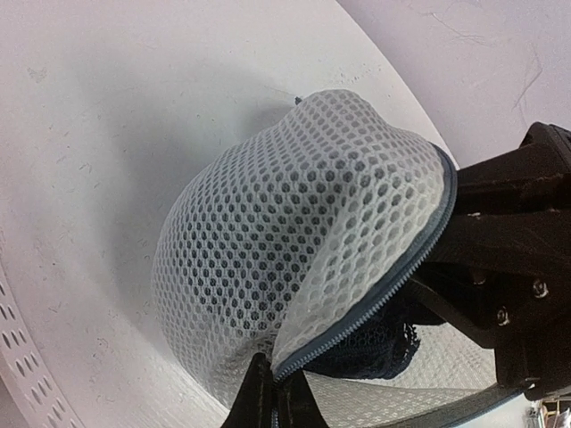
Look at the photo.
Who is nearer to the camera, the spot at (96, 238) or the spot at (187, 310)? Answer in a sentence. Of the spot at (96, 238) and the spot at (187, 310), the lower depth value goes to the spot at (187, 310).
Who is nearer to the camera, the spot at (45, 152) or the spot at (86, 367)? Answer in a sentence. Of the spot at (45, 152) and the spot at (86, 367), the lower depth value goes to the spot at (86, 367).
Who is nearer to the camera, the spot at (426, 112) or the spot at (367, 60)? Answer in a sentence. Of the spot at (426, 112) and the spot at (367, 60), the lower depth value goes to the spot at (367, 60).
I need the actual distance from the spot at (45, 152) to the spot at (86, 367), not the on-screen one. Measure in cm. Answer in a sentence. The spot at (86, 367) lies at a distance from the spot at (45, 152) of about 15.1 cm.
